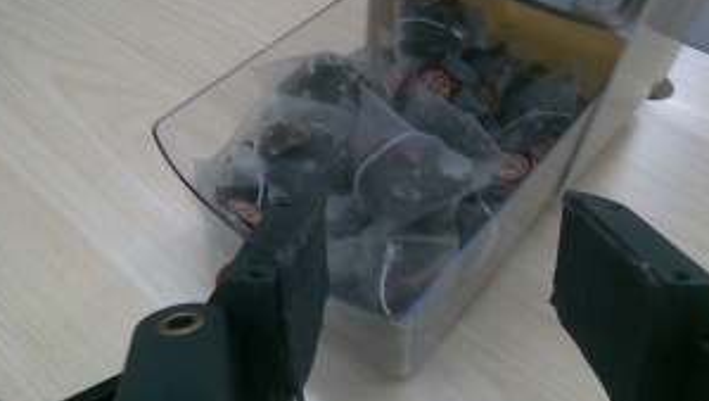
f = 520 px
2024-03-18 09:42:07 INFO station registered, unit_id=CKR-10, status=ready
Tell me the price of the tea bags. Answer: Can't tell from the photo.
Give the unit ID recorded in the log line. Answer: CKR-10
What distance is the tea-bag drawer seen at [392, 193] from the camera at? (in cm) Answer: Roughly 17.7 centimeters from the viewpoint.
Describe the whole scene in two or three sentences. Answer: A clear-sided container filled with mesh tea bags, some with round reddish tags and white strings, sits on a light wood-grain surface. Two dark gripper fingers reach in from the lower part of the view, one on the left and one on the right.
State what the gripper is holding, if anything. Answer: Nothing; its fingers are open.
